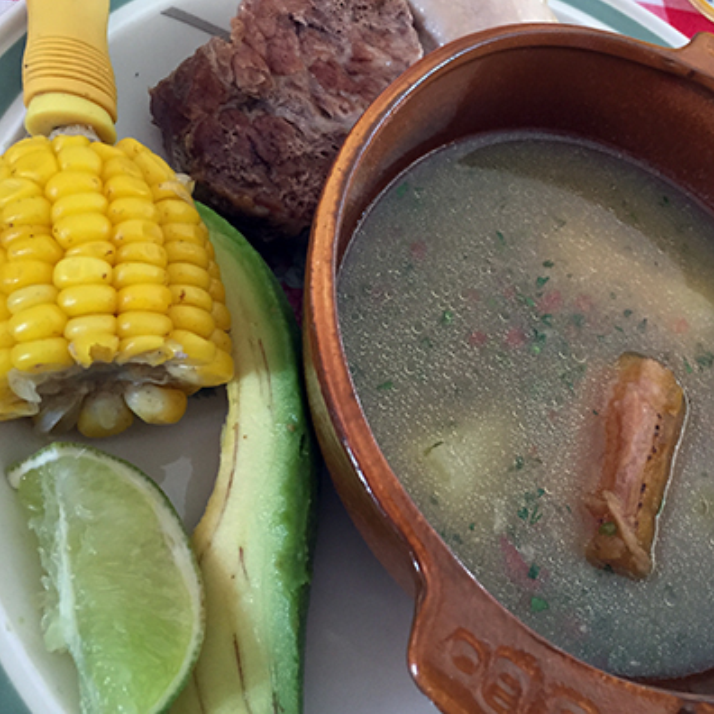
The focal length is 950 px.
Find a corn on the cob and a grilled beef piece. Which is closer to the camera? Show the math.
Corn on the cob: pixel (85, 291), depth ~ 16.8 cm
Grilled beef piece: pixel (280, 98), depth ~ 21.4 cm
Comparison: 16.8 < 21.4
Closer: corn on the cob
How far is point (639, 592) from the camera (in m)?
0.193
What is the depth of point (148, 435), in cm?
18.8
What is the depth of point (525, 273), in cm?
21.8
